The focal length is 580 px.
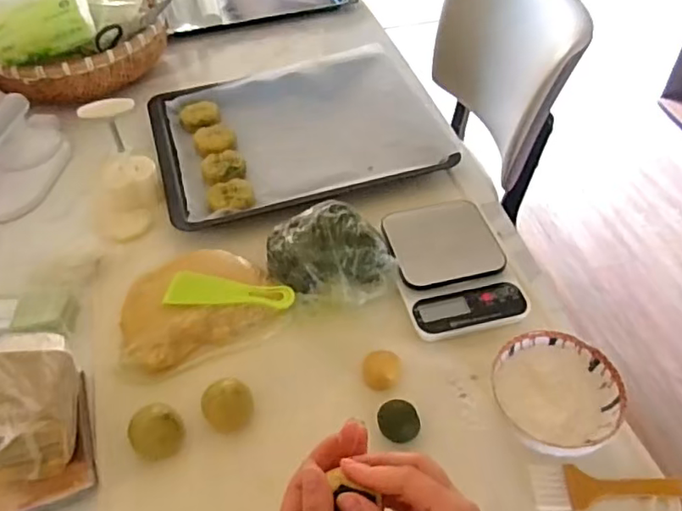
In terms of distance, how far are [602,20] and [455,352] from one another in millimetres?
2234

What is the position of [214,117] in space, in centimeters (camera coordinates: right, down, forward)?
(-19.1, -21.0, 88.2)

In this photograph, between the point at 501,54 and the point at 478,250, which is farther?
the point at 501,54

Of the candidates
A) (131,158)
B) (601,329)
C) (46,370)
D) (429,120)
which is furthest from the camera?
(601,329)

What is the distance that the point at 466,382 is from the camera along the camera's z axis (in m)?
0.599

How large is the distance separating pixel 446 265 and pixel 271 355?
22.0 centimetres

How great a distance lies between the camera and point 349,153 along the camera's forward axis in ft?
2.723

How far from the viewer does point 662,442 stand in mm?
1300

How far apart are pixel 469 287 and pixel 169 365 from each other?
0.330 m

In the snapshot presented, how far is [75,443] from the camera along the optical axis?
539 millimetres

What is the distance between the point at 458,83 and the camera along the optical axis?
1274 millimetres

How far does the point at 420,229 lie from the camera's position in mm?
692

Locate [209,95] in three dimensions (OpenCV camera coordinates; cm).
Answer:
(-20.0, -24.5, 89.0)

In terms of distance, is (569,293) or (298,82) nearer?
(298,82)

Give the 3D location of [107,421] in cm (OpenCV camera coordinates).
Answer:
(-22.9, 16.3, 57.7)

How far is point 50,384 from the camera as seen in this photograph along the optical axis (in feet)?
1.658

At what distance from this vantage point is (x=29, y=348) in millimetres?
518

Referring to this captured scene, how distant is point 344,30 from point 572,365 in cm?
76.7

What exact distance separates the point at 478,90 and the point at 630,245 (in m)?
0.783

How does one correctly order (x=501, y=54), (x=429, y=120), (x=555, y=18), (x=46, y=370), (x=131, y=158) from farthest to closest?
(x=501, y=54)
(x=555, y=18)
(x=429, y=120)
(x=131, y=158)
(x=46, y=370)

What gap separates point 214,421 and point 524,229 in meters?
1.317

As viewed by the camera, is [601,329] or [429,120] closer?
[429,120]

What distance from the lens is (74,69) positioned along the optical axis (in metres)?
0.868
